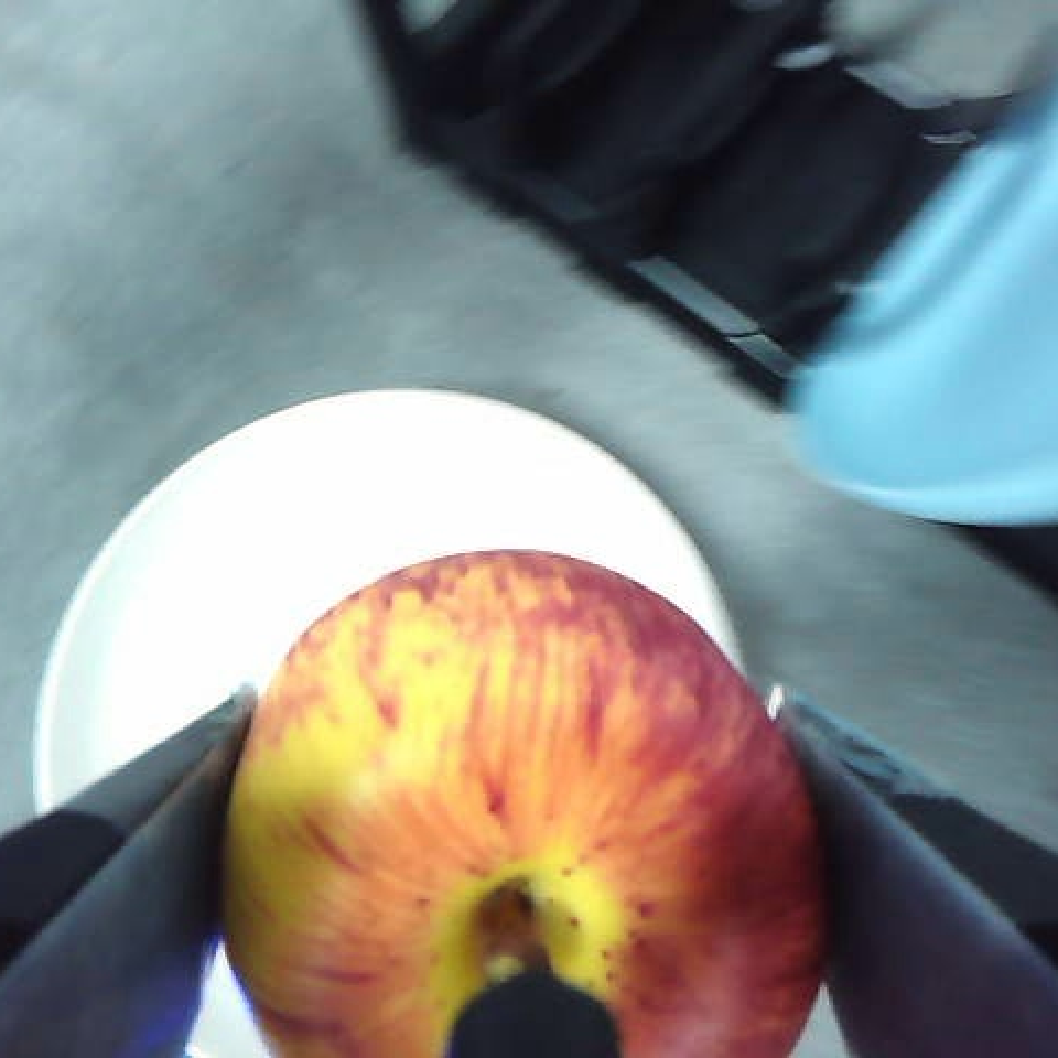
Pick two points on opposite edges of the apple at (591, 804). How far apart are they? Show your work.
Real size ~ 6.3 cm
Opposite edges: (230, 804), (810, 804)
Apparent size = 810 - 230 = 580 px
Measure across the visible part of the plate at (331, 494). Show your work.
Real size ~ 18.1 cm
Opposite edges: (58, 631), (660, 502)
Apparent size = sqrt((660 - 58)**2 + (631 - 502)**2) = 616 px
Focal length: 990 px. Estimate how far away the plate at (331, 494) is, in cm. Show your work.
Depth = focal length * real size / apparent size = 990 * 18.1 / 616 = 29.1 cm
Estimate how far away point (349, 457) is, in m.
0.32
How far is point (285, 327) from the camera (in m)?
0.34
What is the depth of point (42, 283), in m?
0.35
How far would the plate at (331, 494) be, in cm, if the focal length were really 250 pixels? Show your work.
Depth = focal length * real size / apparent size = 250 * 18.1 / 616 = 7.3 cm
